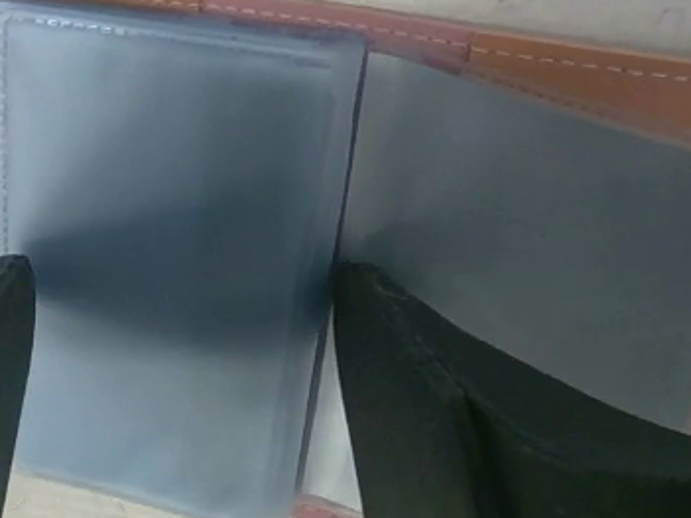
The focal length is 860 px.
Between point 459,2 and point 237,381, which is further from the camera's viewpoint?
point 237,381

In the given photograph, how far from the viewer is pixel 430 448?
0.096 metres

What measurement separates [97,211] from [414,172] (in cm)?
5.3

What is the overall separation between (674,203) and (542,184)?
19 mm

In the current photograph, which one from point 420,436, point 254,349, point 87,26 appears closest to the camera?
point 420,436

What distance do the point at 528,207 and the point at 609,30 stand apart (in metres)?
0.029

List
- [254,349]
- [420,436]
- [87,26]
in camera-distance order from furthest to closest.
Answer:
[254,349] → [87,26] → [420,436]

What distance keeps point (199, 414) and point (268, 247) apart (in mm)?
38

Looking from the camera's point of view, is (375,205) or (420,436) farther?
(375,205)

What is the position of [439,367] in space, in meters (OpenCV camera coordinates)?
(0.010, 0.012, 0.100)

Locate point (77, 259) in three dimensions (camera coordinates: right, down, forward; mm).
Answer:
(-46, 0, 144)

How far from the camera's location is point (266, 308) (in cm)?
14.5

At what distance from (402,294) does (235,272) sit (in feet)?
0.098

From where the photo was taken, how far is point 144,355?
0.152 meters

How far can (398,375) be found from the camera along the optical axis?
0.354 ft

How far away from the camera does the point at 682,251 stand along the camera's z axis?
0.467ft

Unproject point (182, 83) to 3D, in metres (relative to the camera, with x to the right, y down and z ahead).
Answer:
(-0.025, -0.027, 0.127)

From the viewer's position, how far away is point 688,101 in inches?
5.21

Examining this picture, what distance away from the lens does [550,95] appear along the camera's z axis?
13.4 cm

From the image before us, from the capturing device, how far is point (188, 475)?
164 mm

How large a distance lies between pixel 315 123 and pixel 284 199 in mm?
14

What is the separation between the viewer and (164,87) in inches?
5.04

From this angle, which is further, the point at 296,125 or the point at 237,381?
the point at 237,381
